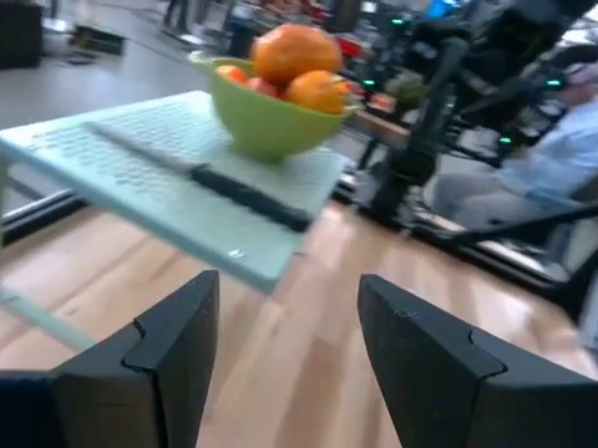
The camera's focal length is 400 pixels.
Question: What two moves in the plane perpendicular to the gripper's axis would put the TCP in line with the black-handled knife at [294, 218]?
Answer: Right by 2.0 cm / down by 4.5 cm.

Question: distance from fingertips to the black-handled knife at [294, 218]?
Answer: 20.6 cm.

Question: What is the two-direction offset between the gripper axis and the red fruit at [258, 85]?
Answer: Left by 0.8 cm / up by 5.2 cm.

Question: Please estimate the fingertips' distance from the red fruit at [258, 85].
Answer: 31.5 cm.

